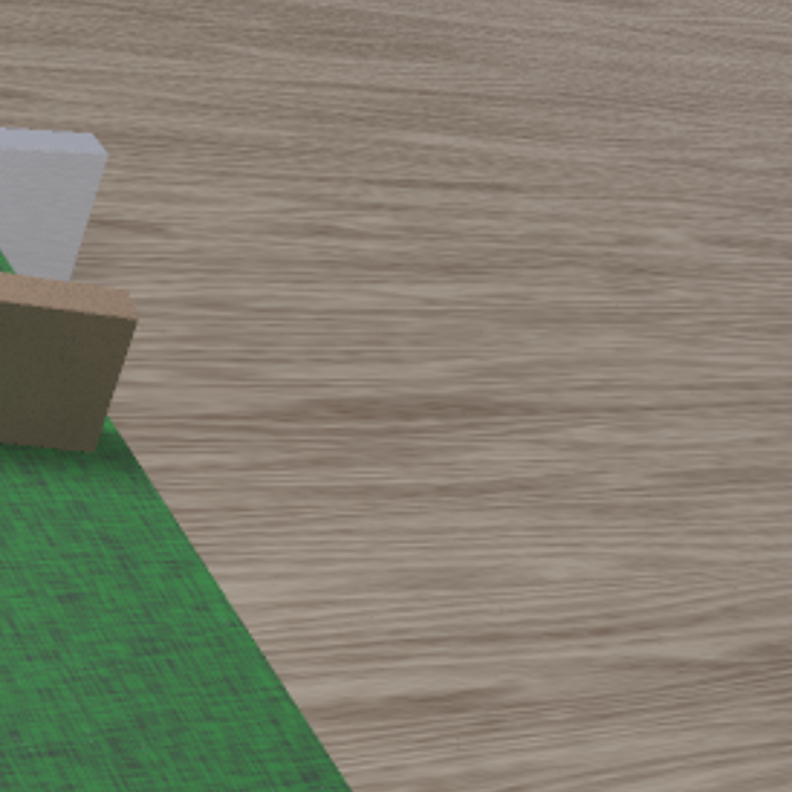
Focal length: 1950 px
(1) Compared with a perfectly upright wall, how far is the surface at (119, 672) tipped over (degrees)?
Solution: 90
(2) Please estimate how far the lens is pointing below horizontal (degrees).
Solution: 29
